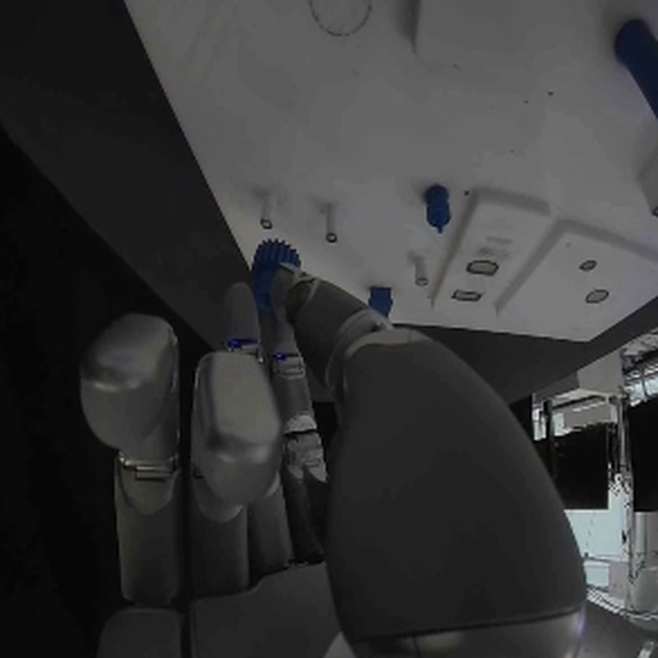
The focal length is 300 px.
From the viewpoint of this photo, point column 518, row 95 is 4.2 inches away.
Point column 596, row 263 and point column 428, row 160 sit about 5.9 inches from each other.
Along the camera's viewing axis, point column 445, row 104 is 4.7 inches out.
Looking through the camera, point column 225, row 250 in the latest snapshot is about 9.1 inches away.
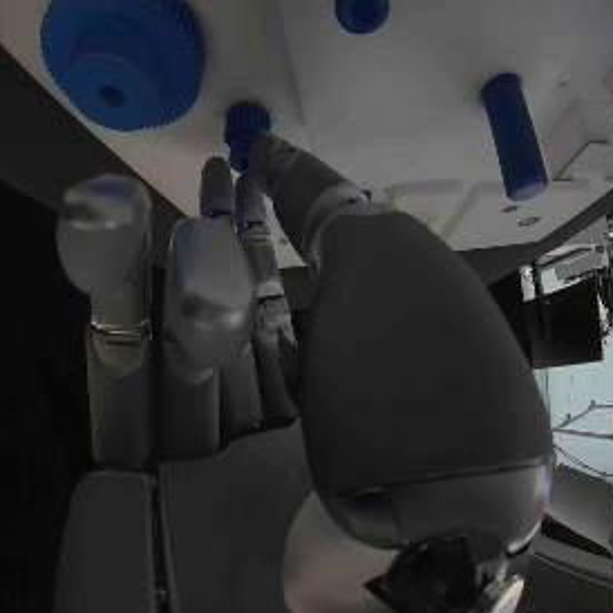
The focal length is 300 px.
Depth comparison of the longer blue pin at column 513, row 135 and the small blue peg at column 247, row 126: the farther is the small blue peg.
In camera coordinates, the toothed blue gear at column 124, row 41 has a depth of 2.5 inches.
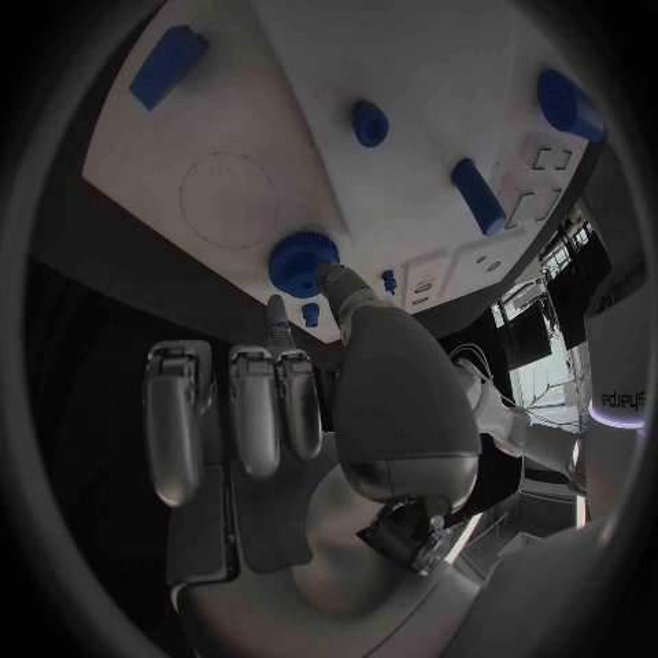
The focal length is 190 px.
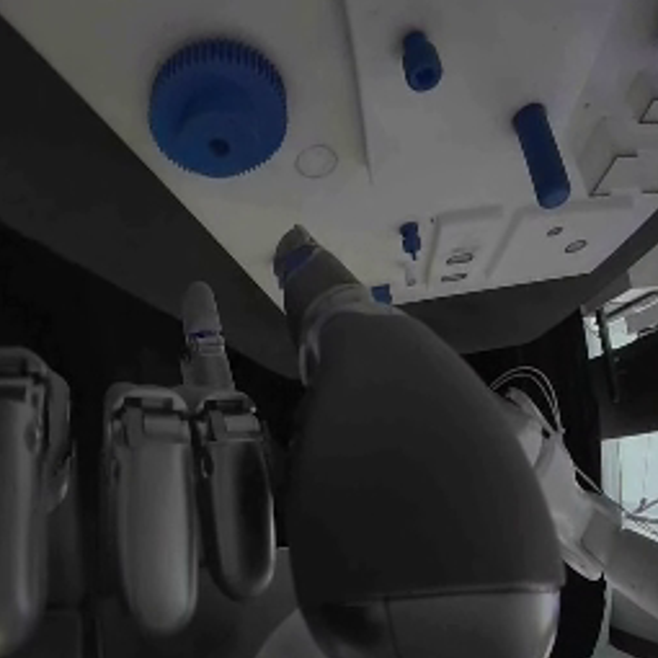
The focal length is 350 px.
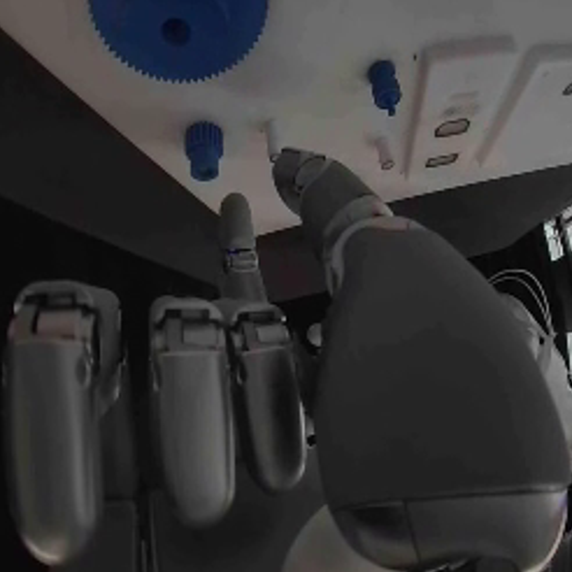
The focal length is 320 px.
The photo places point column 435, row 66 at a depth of 4.8 inches.
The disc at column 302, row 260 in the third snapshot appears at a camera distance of 5.2 inches.
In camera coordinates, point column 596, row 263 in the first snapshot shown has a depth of 6.7 inches.
